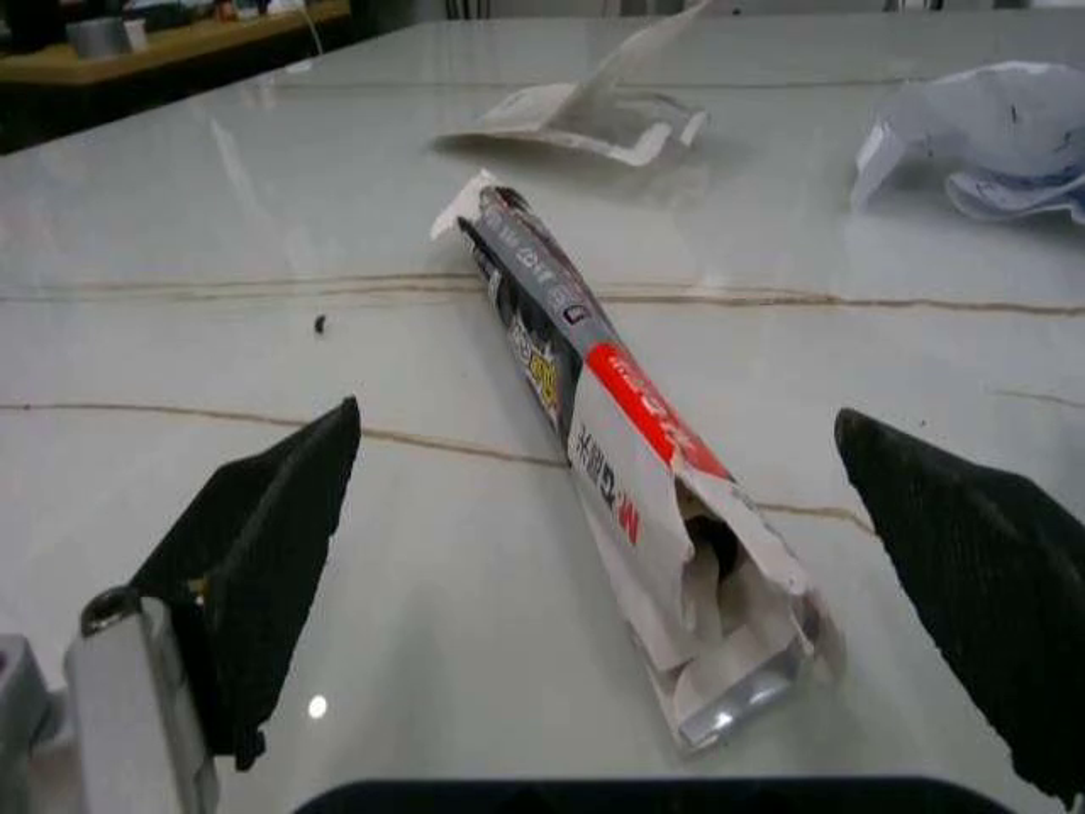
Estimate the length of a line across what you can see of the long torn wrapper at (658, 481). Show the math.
Physical size ~ 15.7 cm
Edge pixels: (520, 195), (764, 702)
Size in the image = sqrt((764 - 520)**2 + (702 - 195)**2) = 563 px
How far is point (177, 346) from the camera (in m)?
0.213
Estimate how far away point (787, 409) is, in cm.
15.4
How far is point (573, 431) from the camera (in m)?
0.127
